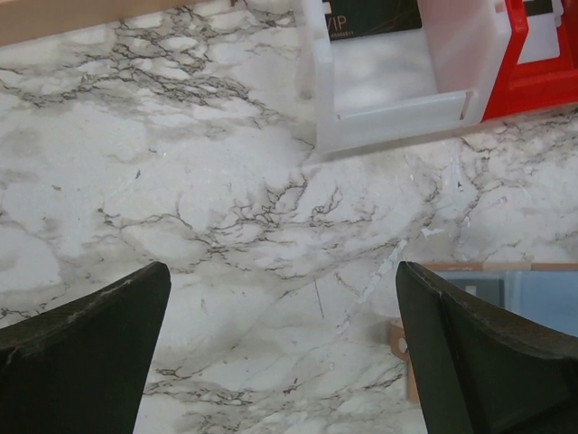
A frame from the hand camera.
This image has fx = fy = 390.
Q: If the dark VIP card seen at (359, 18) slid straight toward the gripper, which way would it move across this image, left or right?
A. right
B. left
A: B. left
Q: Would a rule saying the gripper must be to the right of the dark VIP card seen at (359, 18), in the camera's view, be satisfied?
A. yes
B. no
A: B. no
